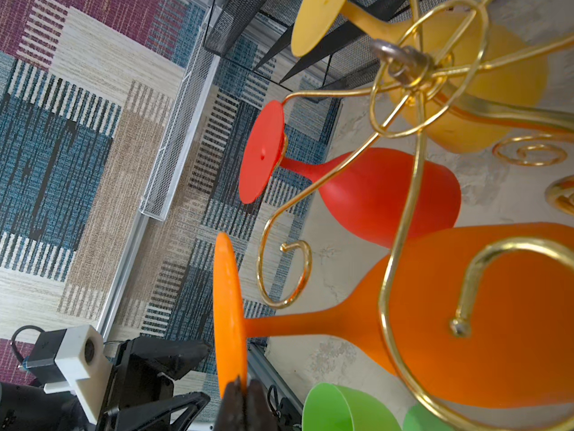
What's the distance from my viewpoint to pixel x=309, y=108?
Depth: 0.884 m.

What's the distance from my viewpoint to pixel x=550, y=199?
Depth: 0.240 m.

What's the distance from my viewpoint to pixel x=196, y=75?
Depth: 0.686 m.

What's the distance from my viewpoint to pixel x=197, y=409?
Depth: 0.261 m.

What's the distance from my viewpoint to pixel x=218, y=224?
Depth: 0.781 m.

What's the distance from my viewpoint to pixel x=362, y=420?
Depth: 0.312 m.

